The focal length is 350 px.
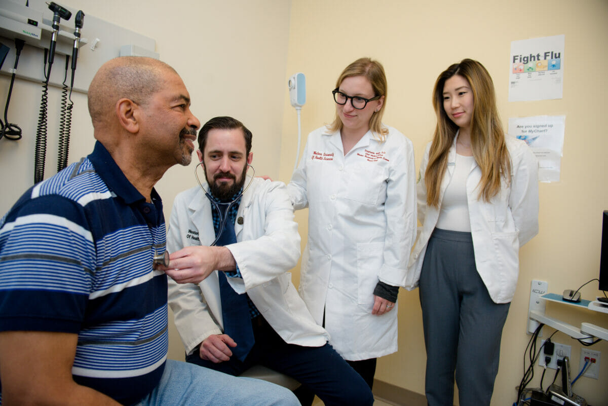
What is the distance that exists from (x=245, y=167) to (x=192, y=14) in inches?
37.2

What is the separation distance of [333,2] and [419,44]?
67 centimetres

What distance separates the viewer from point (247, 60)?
6.81 ft

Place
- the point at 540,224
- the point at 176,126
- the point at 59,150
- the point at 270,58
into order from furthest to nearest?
the point at 270,58 → the point at 540,224 → the point at 59,150 → the point at 176,126

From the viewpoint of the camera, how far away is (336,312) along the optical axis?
1.38 meters

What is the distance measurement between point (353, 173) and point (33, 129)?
114 cm

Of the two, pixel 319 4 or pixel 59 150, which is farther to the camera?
pixel 319 4

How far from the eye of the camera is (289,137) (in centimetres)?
243

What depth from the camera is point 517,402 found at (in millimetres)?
1741

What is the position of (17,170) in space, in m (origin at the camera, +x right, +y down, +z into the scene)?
(-0.93, -0.11, 1.15)

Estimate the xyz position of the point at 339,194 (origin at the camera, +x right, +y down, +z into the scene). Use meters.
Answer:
(0.15, -0.03, 1.44)

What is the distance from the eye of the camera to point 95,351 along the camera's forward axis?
678 millimetres

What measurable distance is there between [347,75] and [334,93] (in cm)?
9

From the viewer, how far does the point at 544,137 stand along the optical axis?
1.70 m

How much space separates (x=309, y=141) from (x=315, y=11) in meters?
1.20

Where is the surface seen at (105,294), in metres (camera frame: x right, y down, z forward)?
(-0.39, 0.18, 0.69)

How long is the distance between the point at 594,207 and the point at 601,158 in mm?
223

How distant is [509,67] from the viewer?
5.78 feet

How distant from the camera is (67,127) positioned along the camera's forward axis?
1215mm

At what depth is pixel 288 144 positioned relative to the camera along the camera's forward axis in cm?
243

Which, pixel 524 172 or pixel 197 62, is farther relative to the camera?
pixel 197 62

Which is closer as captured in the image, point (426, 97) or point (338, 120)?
point (338, 120)

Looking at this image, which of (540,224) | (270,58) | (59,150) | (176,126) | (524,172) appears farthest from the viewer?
(270,58)
